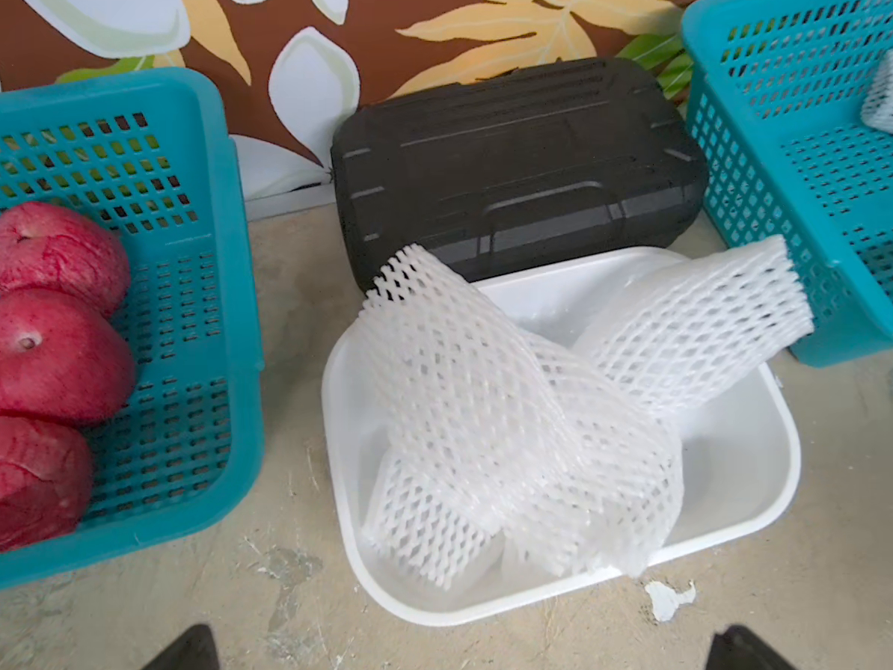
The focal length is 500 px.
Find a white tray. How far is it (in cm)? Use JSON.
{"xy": [742, 438], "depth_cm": 29.4}
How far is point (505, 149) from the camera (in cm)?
33.5
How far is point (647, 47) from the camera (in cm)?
41.3
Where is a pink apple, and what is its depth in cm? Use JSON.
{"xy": [44, 360], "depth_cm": 26.5}
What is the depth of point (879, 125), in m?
0.424
